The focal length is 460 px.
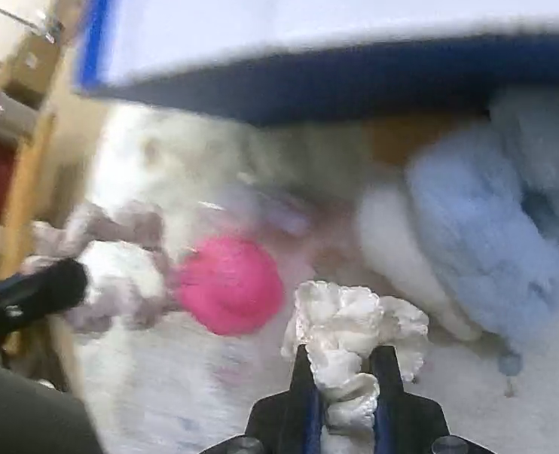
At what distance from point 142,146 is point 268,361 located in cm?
18.3

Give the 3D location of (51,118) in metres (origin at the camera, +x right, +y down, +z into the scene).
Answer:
(-0.749, -0.350, 1.351)

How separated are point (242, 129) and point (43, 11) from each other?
262.2cm

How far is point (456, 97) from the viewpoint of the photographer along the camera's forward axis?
0.431ft

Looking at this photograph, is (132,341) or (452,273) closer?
(452,273)

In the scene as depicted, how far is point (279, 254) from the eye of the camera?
0.218 meters

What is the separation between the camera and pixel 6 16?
2.004 metres

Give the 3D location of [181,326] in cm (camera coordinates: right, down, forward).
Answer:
(-5.4, 5.3, 24.5)

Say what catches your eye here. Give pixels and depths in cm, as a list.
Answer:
- pink plush toy [230,283]: 17.8 cm
- white frilly scrunchie [350,324]: 12.3 cm

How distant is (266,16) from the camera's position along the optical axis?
0.246 metres

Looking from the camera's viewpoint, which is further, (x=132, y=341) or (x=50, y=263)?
(x=132, y=341)

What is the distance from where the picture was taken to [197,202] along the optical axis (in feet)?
0.857

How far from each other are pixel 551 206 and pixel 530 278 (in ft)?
0.068

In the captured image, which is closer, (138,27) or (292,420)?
(292,420)

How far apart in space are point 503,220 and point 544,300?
0.027m

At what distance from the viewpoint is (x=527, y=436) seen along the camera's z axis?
0.131 metres

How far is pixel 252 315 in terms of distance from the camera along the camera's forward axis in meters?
0.184

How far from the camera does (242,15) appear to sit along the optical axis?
0.232m
